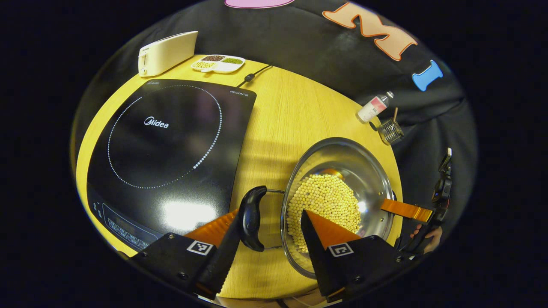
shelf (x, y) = No shelf visible
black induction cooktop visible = Yes
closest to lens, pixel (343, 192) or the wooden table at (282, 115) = Pixel (343, 192)
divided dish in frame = Yes
